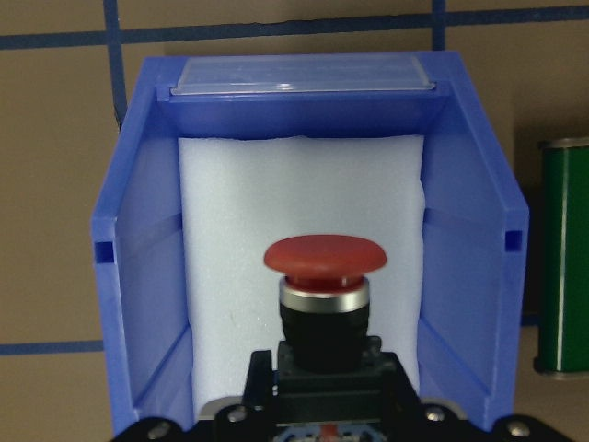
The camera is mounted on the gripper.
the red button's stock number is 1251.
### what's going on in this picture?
a gripper is at the bottom of the view with a red mushroom-shaped push button in front of it, above a blue plastic bin lined with white material, and there's a green container off to the right.

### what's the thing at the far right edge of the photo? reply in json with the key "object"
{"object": "green container with metal rims"}

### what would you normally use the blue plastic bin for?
it's for storing and sorting small parts or items.

### Tell me by how much pixel (124,316) is farther from the camera than the red button @ (325,259). Measure in cm. Round it. Spell it out.
seven centimetres

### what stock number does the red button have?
its stock number is 1251.

